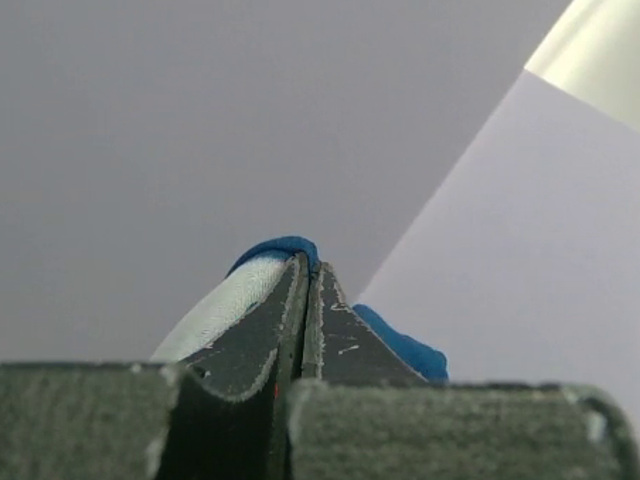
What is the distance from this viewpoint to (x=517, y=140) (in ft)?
2.79

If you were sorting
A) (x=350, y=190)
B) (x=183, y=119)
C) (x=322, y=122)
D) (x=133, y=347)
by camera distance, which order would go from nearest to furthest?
1. (x=183, y=119)
2. (x=322, y=122)
3. (x=133, y=347)
4. (x=350, y=190)

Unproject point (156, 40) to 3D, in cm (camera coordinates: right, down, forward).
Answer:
(-15.0, -18.3, 50.0)

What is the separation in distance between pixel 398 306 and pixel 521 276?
0.21 meters

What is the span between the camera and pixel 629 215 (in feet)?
2.38

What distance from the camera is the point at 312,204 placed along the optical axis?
30.39 inches

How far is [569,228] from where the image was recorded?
0.77m

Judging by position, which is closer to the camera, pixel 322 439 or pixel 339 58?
pixel 322 439

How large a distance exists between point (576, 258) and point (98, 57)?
0.65m

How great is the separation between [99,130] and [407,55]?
1.267ft

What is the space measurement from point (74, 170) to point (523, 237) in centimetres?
61.0

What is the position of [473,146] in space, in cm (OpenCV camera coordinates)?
(25.3, -15.4, 89.8)

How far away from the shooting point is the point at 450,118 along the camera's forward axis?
0.83 m

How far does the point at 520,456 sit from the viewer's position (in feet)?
0.10

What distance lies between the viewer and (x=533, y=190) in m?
0.82

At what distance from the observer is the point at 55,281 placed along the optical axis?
1.988 ft

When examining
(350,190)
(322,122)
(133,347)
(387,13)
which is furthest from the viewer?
(350,190)

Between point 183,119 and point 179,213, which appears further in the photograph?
point 179,213

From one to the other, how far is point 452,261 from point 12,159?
0.63m

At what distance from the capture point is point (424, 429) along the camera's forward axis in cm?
3.2

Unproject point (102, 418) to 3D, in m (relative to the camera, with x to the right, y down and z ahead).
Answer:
(-0.013, 0.010, 0.033)

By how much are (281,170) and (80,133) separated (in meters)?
0.25

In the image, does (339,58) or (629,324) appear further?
(629,324)
